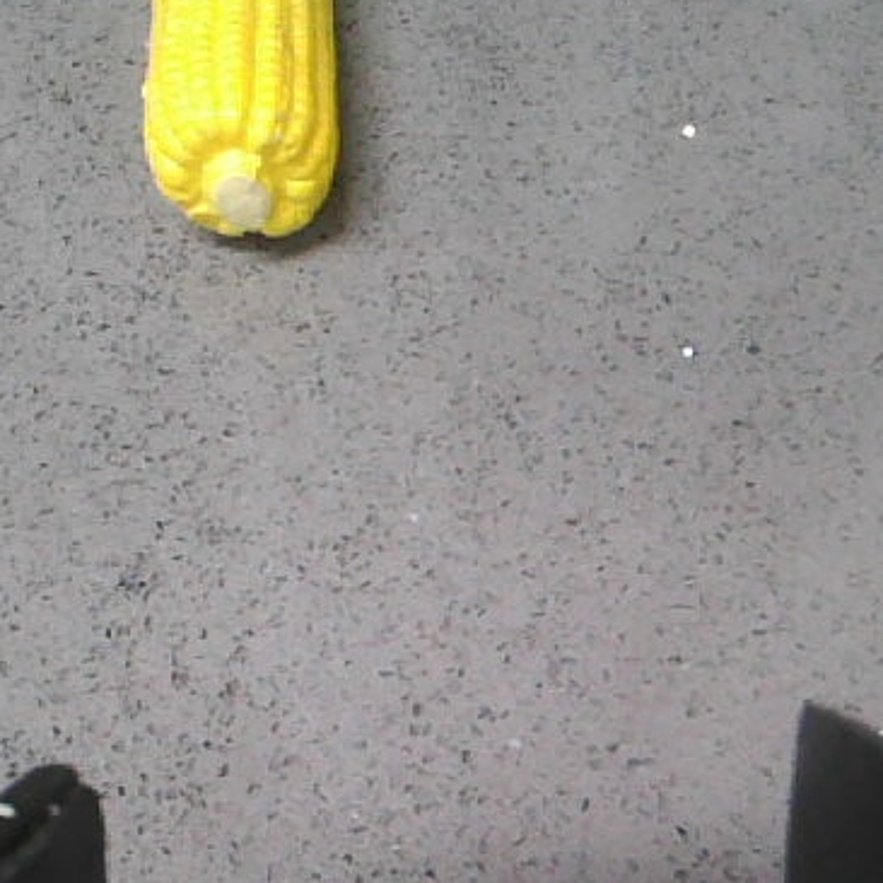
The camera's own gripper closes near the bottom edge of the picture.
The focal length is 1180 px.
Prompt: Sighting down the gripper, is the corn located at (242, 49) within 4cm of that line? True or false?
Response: False

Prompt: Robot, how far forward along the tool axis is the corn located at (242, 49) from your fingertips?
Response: About 22.3cm

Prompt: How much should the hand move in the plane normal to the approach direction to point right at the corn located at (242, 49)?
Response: Left 5.2cm and up 7.6cm

